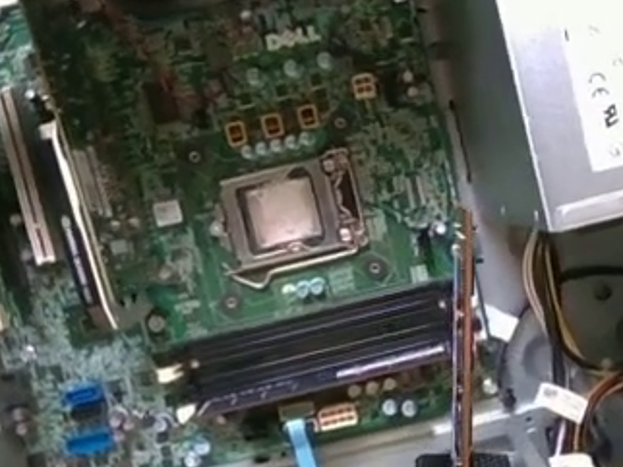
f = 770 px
Input: I need the width of the processor socket. Answer in mm. A rough figure will do. Return JSON.
Output: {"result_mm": 67}
Input: How far away from the viewer does the green motherboard sit (mm)? A rough figure will do. Return JSON.
Output: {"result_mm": 382}
